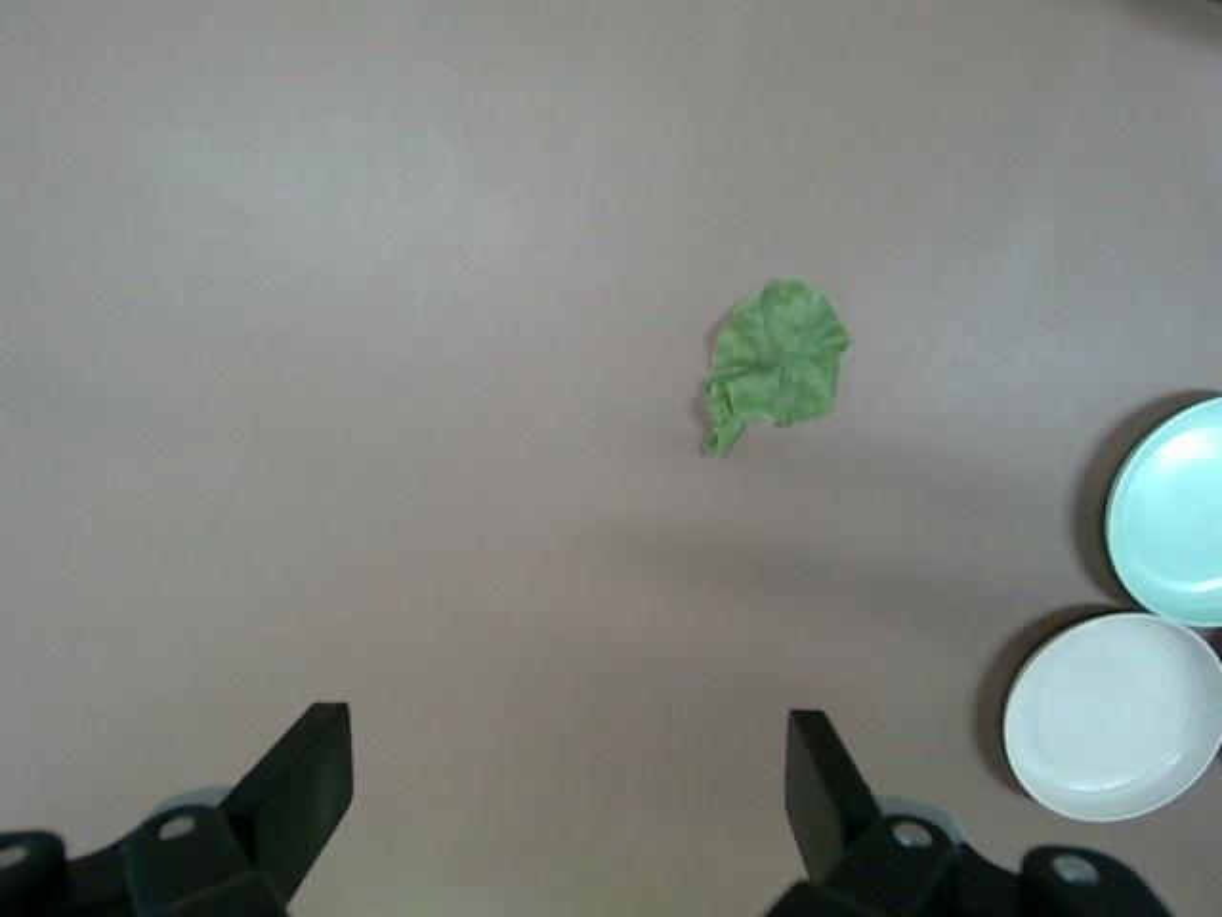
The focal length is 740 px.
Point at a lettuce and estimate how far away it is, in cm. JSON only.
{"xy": [778, 365], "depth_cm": 59.5}
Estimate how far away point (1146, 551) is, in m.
0.629
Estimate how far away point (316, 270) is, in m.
0.579
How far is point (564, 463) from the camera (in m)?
0.613
